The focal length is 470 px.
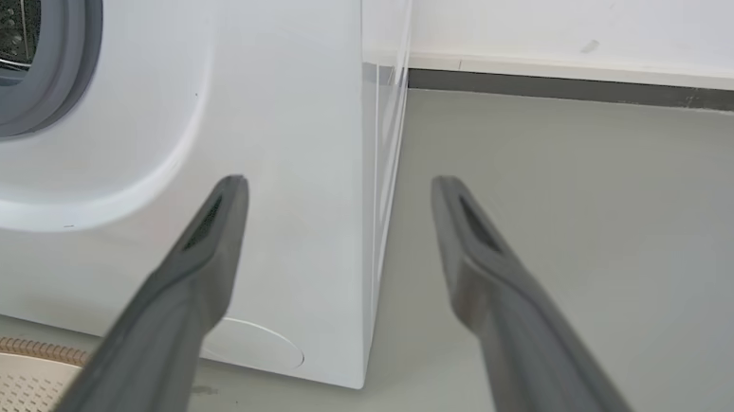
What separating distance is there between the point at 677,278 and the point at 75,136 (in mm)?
679

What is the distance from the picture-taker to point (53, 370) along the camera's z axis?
1.274ft

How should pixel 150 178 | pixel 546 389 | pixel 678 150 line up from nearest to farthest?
pixel 546 389, pixel 150 178, pixel 678 150

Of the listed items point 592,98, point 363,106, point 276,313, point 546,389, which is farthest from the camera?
point 592,98

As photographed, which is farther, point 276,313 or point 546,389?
point 276,313

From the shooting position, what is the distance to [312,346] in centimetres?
43.1

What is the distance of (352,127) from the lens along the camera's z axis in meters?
0.232

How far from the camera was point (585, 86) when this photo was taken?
83.6 centimetres

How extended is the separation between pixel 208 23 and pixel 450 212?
16.1cm

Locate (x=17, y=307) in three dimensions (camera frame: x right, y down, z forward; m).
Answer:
(-0.392, 0.115, 0.498)

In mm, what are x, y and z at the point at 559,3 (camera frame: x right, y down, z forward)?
(311, -329, 744)

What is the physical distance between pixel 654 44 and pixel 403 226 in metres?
0.524

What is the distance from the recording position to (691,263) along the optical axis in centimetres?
62.8

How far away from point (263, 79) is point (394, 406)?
15.90 inches

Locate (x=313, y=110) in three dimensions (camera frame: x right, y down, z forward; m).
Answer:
(-0.027, -0.048, 0.226)

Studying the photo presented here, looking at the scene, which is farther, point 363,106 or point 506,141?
point 506,141

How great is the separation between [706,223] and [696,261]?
2.98 inches

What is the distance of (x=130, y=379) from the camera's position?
6.4 centimetres

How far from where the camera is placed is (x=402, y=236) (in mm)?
656

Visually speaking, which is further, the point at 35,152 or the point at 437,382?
the point at 437,382

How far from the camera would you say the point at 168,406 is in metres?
0.068

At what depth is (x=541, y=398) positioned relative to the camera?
6.7 centimetres

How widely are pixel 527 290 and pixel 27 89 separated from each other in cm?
31.3
